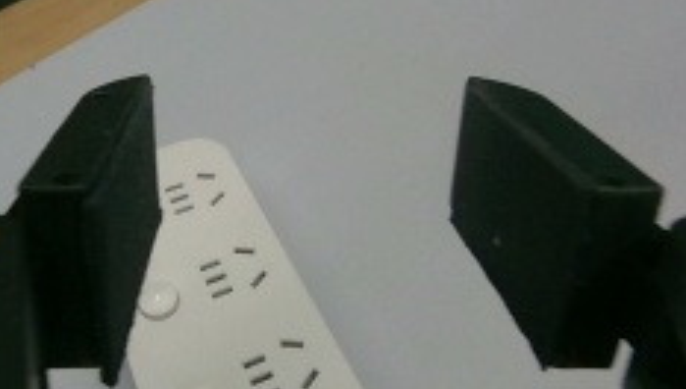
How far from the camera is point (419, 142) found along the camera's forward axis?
0.329 m

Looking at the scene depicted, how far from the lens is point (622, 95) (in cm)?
35.8

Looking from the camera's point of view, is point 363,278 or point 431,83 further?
point 431,83

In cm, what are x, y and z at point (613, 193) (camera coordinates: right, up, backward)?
(3.1, 0.0, -7.8)

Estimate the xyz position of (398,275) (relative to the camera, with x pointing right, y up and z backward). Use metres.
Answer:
(0.023, -0.034, -0.278)

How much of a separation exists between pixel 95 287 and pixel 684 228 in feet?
0.233

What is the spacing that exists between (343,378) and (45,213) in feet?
0.517

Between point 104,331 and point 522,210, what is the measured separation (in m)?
0.058

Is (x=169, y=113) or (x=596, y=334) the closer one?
(x=596, y=334)

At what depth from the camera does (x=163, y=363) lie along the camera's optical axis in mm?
214

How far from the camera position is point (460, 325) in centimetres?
26.4

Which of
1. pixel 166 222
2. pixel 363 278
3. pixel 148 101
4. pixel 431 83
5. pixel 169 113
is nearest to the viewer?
pixel 148 101

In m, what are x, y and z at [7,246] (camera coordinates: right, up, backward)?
(-0.039, -0.006, -0.070)

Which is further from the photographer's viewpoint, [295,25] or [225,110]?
[295,25]

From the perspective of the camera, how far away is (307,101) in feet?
1.132

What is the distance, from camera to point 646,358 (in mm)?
81

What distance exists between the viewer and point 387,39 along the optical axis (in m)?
0.384

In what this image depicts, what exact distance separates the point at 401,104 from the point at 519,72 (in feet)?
0.238

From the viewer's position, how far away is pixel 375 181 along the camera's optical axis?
31.1 centimetres

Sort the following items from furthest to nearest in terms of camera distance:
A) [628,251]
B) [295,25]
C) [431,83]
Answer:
[295,25] → [431,83] → [628,251]

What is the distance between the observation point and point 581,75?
368mm
